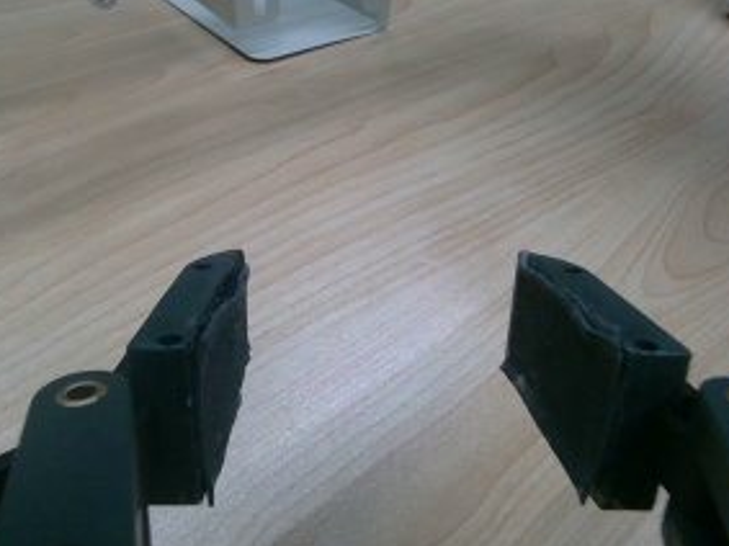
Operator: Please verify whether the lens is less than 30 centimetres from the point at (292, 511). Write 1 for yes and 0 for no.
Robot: 1
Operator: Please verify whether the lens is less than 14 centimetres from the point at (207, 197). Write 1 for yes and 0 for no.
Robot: 0
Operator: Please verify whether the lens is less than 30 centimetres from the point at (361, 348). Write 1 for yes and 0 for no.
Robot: 1
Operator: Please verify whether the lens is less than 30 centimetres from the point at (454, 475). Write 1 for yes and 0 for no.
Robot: 1
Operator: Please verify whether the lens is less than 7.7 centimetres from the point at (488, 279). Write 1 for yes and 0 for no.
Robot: 0
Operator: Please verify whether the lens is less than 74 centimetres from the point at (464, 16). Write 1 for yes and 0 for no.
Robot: 1
